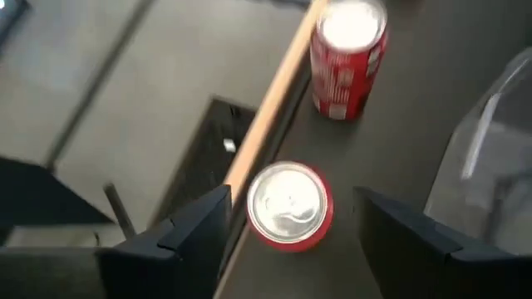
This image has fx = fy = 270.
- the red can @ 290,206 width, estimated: 6.6 centimeters
